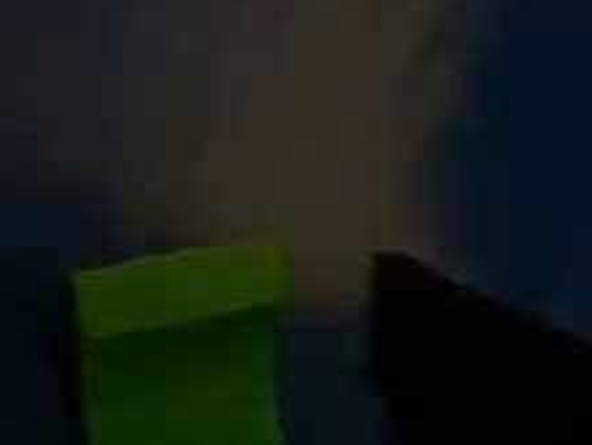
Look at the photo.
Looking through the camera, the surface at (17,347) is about 0.133 m away.
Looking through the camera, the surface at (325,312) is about 0.150 m away.
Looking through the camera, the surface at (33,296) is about 0.135 m away.
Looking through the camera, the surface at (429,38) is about 0.159 m away.
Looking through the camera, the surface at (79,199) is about 0.138 m away.
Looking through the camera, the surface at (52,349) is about 0.135 m away.
